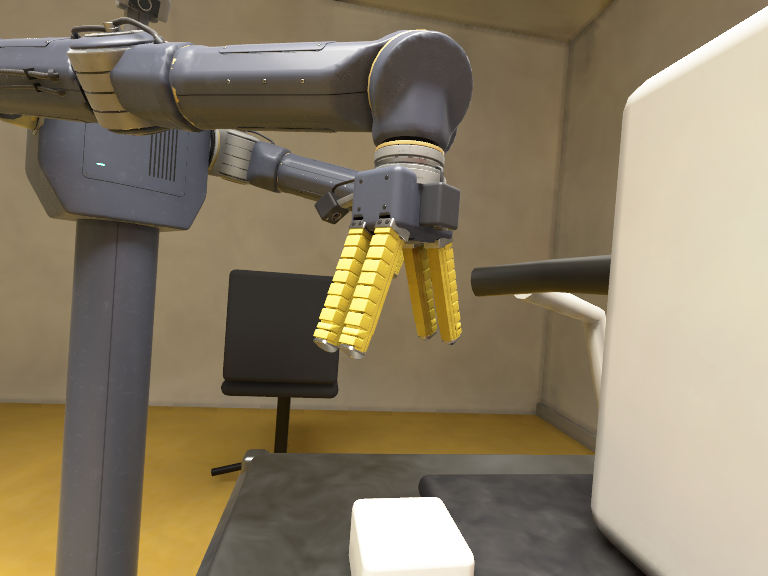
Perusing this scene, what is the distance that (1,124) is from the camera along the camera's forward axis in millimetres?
2564

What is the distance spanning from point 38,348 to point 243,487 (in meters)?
3.03

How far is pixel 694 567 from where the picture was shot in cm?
27.9

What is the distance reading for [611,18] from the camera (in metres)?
2.67

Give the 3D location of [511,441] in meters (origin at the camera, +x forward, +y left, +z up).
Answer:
(2.578, -0.837, -1.007)

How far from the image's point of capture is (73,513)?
790mm

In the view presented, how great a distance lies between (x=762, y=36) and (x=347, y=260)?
321mm

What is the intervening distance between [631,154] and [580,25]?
339.1 cm

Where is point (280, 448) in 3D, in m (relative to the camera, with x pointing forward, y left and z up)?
(1.823, 0.480, -0.745)

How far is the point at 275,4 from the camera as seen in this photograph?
2.80 meters

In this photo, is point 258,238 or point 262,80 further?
point 258,238

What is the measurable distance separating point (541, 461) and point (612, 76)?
114.61 inches

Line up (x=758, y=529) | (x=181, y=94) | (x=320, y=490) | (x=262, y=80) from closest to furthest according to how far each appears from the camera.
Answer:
1. (x=758, y=529)
2. (x=262, y=80)
3. (x=181, y=94)
4. (x=320, y=490)

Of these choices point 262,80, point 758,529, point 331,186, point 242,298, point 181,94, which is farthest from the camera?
point 242,298

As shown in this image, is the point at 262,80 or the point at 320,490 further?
the point at 320,490

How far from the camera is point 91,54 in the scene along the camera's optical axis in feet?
1.32

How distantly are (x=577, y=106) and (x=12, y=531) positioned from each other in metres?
3.92

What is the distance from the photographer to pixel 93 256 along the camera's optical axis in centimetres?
78.2

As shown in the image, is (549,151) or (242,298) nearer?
(242,298)

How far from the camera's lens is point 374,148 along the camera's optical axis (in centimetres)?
293.2

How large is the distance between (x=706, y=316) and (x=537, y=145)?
322.3 centimetres

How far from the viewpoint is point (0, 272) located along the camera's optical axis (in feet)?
8.48

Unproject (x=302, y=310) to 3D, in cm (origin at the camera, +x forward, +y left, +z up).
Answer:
(159.6, 33.1, -9.1)
